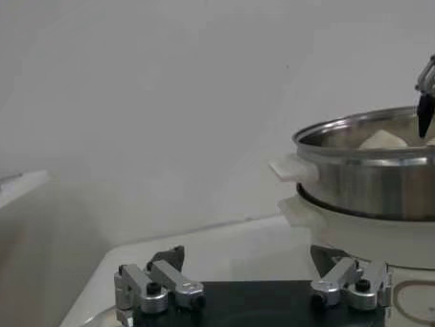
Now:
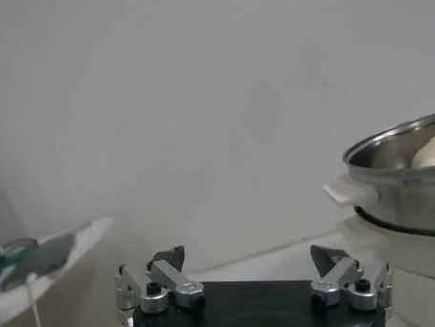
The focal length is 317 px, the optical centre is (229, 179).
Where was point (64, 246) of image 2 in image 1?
out of view
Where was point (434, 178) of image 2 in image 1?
[372, 161]
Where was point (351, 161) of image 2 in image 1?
[301, 141]
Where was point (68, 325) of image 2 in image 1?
out of view
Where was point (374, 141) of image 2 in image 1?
[324, 127]
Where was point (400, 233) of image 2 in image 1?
[334, 212]
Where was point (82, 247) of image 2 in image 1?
[7, 196]
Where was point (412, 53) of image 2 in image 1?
[372, 51]
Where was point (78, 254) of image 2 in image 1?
[1, 202]
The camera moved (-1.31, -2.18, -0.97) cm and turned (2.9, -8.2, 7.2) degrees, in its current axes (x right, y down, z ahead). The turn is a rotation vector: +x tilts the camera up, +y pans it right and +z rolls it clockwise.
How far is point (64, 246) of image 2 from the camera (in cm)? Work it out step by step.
Match in image 1: out of view, so can't triangulate
Estimated depth: about 47.1 cm
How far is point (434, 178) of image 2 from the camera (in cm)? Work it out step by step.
Match in image 1: (372, 161)
Lens distortion: small
With the camera's turn undone = (372, 161) rotated by (-2.9, 8.2, -7.2) degrees = (427, 154)
Disparity in y = 154 - 178 = -24 px
Pixels from centre = 154 - 179 = -25 px
Depth = (focal length * move down - pixels from centre * move ahead) / disparity = (317 * (-2.18) - (-25) * (-0.97)) / (-24) = (-691.06 - 24.25) / (-24) = -715.31 / (-24) = 29.8 cm
